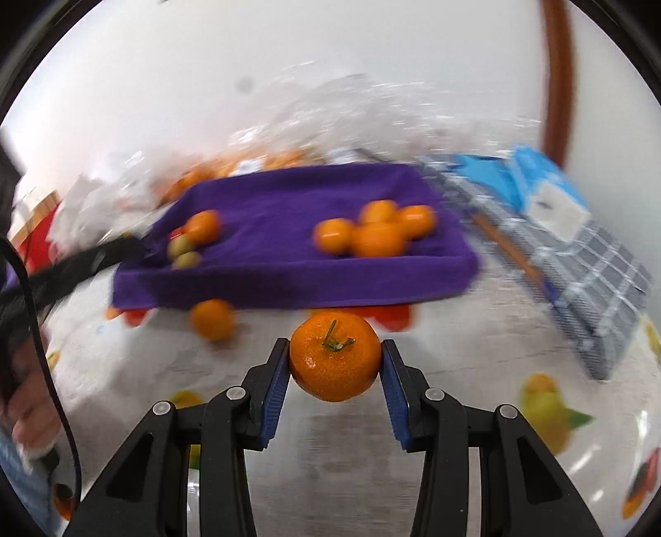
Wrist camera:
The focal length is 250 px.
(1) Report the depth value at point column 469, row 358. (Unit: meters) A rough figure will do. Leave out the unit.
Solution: 0.15
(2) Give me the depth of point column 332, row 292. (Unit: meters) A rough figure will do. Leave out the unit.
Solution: 0.18
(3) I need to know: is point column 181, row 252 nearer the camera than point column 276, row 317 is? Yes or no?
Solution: no
